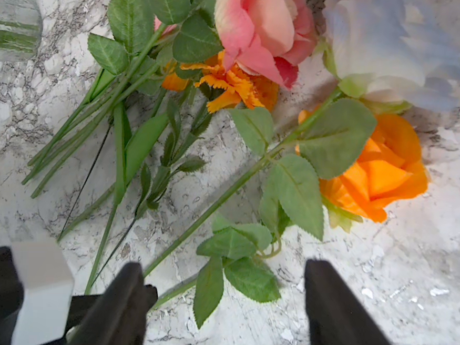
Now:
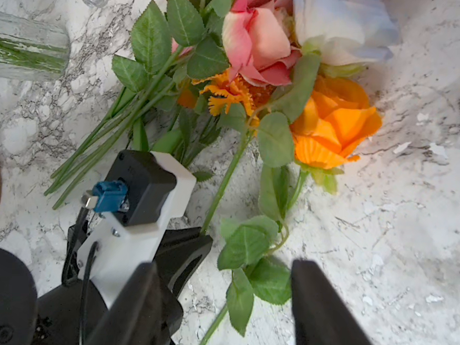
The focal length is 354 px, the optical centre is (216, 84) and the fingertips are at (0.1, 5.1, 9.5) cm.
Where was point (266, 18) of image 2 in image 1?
out of view
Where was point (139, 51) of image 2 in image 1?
[118, 29]
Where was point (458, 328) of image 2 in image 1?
out of view
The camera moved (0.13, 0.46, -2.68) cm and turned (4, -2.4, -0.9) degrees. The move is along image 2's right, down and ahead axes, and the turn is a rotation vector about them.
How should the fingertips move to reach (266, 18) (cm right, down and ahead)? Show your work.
Match in image 1: out of view, so can't triangulate
Estimated depth ≈ 21.4 cm
Right of the camera ≈ 3.0 cm
Down from the camera ≈ -3.7 cm
Offset = (right, down, depth) - fingertips = (3.0, -3.7, 21.4) - (0.1, 5.1, 9.5) = (2.9, -8.8, 11.9) cm
Is that point where the fingertips would close? no
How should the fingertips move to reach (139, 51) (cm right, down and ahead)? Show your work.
Match in image 1: (118, 29)
Lens distortion: small
With the camera's turn undone = (118, 29) rotated by (-4, 2.4, 0.9) degrees = (135, 53)
Parallax in x = 135 - 139 = -4 px, too small to triangulate
Estimated depth ≈ 32.0 cm
Right of the camera ≈ -7.0 cm
Down from the camera ≈ -2.8 cm
Offset = (right, down, depth) - fingertips = (-7.0, -2.8, 32.0) - (0.1, 5.1, 9.5) = (-7.1, -7.9, 22.5) cm
Is that point where the fingertips would close? no
